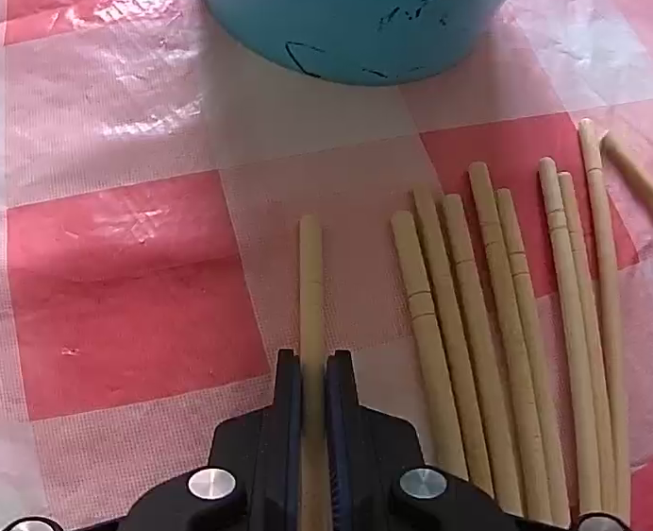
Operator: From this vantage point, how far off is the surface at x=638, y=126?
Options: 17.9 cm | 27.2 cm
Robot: 17.9 cm
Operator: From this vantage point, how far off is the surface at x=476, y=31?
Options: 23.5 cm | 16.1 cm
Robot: 16.1 cm
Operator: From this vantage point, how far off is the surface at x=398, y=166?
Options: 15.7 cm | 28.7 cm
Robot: 15.7 cm
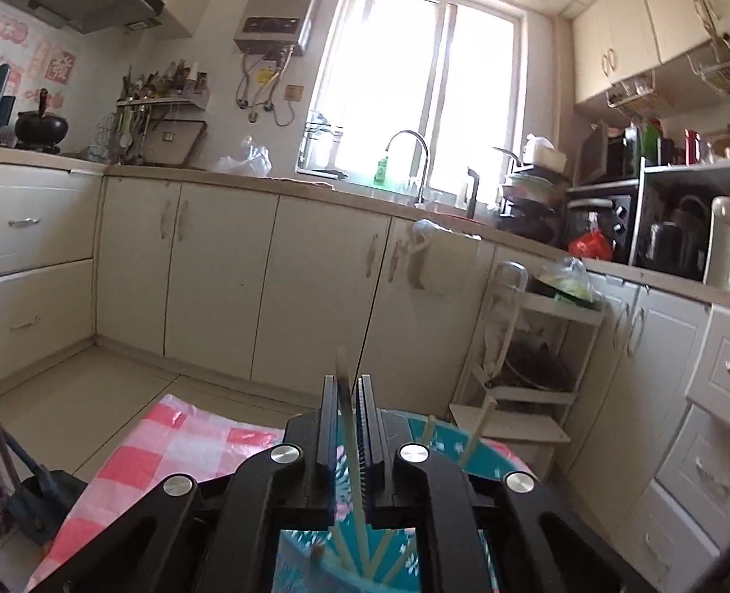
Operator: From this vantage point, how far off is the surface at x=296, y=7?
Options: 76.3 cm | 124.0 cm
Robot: 124.0 cm
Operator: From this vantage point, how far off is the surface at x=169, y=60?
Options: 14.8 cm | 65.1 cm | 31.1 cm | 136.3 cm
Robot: 136.3 cm
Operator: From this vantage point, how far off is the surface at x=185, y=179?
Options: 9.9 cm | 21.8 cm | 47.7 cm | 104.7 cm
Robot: 104.7 cm
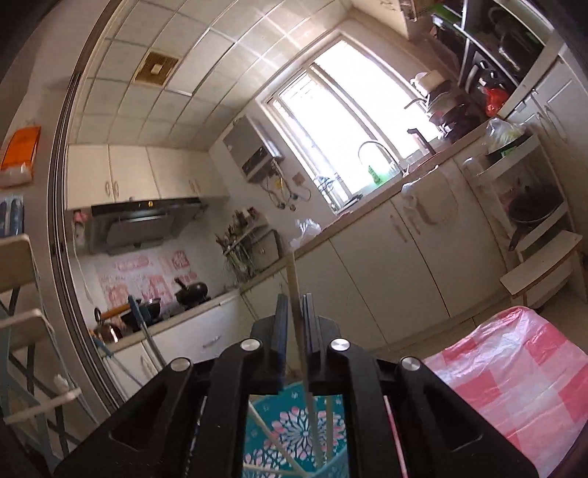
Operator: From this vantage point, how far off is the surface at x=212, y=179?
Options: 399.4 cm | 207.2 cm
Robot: 207.2 cm
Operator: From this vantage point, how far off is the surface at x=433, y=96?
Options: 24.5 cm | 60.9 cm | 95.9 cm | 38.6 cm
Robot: 95.9 cm
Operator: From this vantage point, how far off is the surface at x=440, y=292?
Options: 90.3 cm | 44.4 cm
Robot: 90.3 cm
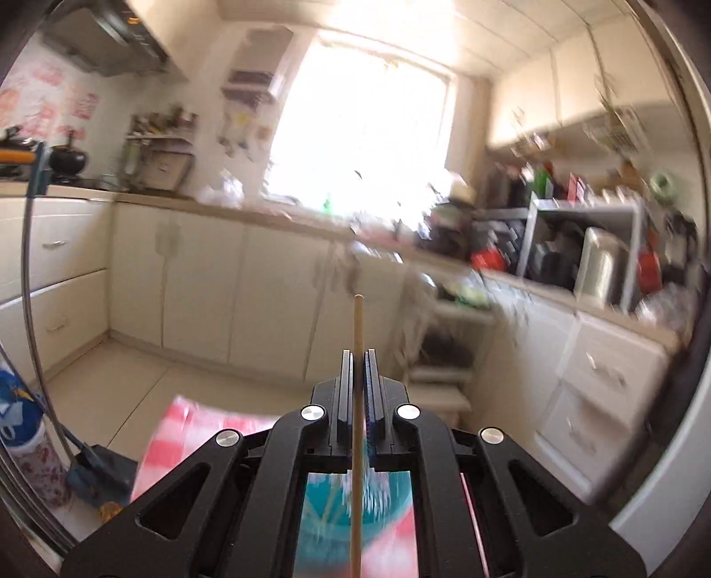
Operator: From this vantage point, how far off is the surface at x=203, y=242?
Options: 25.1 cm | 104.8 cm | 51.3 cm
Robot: 104.8 cm
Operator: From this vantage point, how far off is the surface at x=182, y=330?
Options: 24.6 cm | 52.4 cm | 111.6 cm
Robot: 111.6 cm
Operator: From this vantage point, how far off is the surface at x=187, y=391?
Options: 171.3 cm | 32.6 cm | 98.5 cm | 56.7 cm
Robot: 98.5 cm
